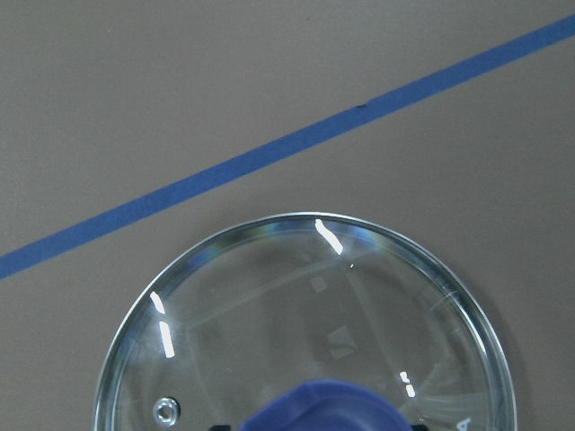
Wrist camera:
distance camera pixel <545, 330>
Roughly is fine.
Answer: Estimated at 20 cm.
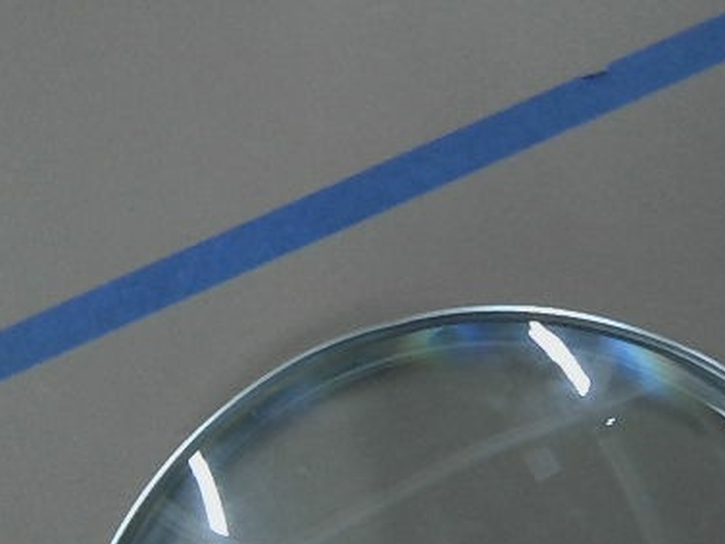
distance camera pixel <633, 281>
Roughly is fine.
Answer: Estimated at 19 cm.
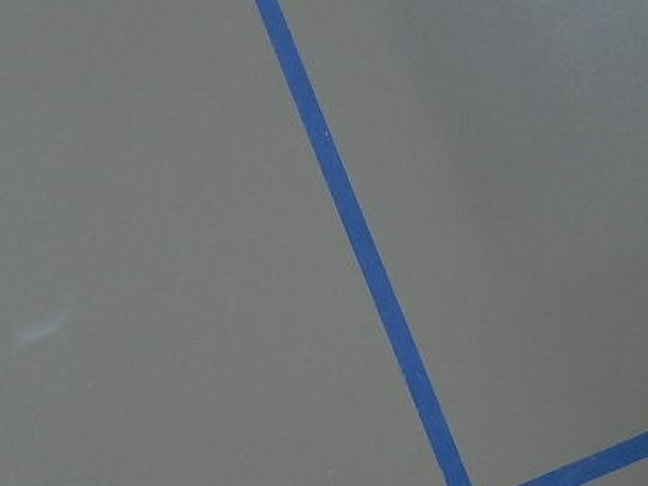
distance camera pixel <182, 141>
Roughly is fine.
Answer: Estimated at 39 cm.
